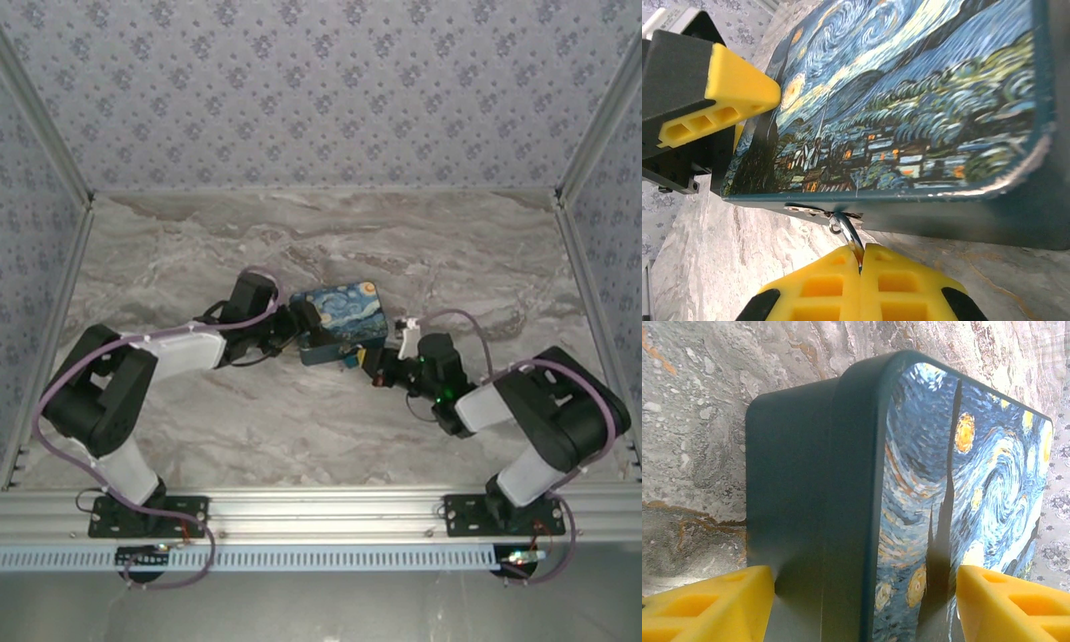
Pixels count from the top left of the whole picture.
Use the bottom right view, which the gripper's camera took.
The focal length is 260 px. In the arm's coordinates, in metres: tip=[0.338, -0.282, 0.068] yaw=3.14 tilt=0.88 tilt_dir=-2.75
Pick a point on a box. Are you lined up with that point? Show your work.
Box: at (809, 488)
Spot straight below the gripper: (860, 579)
Offset right in the picture ≈ -0.018 m
Offset up in the picture ≈ 0.035 m
Picture right, in the arm's axes = (cos(yaw), sin(yaw)) = (cos(3.14), sin(3.14)) = (-1.000, 0.002)
Picture up, in the arm's axes = (-sin(yaw), cos(yaw)) = (-0.002, -1.000)
Move = offset right * picture right + offset up * picture up = -0.018 * (-1.000, 0.002) + 0.035 * (-0.002, -1.000) = (0.018, -0.035) m
Goal = tip + move = (0.338, -0.282) + (0.018, -0.035) = (0.356, -0.317) m
Distance to move = sqrt(0.018^2 + (-0.035)^2) = 0.039 m
Lined up (within 0.02 m)? 0.039 >= 0.02, so no
